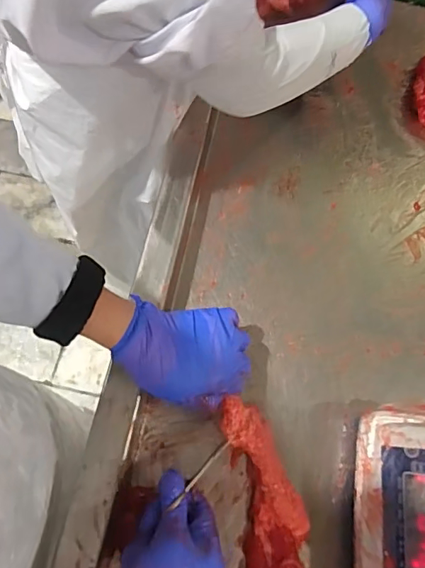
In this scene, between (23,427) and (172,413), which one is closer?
(23,427)

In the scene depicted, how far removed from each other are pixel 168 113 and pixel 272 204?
0.589 feet

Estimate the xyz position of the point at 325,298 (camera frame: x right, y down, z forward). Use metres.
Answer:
(0.136, 0.014, 0.582)

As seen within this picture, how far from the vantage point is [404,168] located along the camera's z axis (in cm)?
64.7

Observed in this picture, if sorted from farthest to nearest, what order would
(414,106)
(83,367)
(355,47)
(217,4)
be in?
(83,367)
(414,106)
(355,47)
(217,4)

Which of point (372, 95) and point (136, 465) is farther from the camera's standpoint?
point (372, 95)

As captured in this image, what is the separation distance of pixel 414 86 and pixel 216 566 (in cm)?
65.7

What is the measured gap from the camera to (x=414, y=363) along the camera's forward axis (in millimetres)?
565

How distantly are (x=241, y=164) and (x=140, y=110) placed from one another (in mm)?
155

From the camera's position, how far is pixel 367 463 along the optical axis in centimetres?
48.7

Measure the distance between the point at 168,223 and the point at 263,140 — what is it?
0.666 ft

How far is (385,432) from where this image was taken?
1.580 ft

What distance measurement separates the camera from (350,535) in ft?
1.630

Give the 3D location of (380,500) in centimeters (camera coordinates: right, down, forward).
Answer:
(15.0, 18.7, 46.7)

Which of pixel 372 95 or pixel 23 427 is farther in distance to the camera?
pixel 372 95

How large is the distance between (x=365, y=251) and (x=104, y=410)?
0.358 meters

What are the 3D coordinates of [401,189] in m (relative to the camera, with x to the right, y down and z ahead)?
(0.261, -0.132, 0.636)

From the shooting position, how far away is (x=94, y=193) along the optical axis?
0.725 meters

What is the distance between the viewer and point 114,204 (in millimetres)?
771

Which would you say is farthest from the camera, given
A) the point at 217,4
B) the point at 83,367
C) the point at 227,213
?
the point at 83,367

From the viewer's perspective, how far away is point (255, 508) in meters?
0.497

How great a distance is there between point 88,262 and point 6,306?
8.1 centimetres

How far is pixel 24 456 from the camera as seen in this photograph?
409 mm
